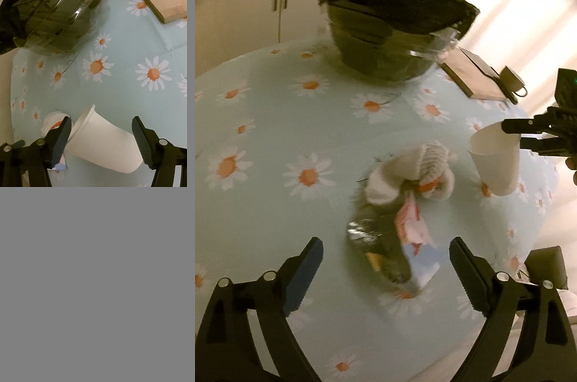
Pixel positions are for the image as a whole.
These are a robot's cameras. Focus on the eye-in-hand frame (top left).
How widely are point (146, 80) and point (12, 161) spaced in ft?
0.60

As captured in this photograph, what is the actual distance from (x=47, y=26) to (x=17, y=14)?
0.183 ft

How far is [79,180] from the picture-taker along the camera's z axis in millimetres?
208

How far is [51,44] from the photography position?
194 mm

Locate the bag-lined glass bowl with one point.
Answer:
(61,23)

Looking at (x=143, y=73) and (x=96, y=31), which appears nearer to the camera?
(x=143, y=73)

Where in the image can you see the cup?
[106, 148]

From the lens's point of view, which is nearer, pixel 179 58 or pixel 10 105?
pixel 179 58

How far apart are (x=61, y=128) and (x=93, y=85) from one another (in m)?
0.13

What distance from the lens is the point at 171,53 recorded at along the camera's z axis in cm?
14.8

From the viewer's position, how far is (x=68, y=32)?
0.602 ft

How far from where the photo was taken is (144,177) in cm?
14.5

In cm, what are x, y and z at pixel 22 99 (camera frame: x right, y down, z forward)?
(-24.9, 2.5, 36.8)

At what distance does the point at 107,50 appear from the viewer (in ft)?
0.69

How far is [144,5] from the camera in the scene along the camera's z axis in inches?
6.90

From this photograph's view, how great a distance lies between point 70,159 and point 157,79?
0.23m

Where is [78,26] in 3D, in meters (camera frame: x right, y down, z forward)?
(-0.028, -0.116, 0.184)

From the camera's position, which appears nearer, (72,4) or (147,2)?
(72,4)

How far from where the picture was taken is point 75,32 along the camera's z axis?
0.19m
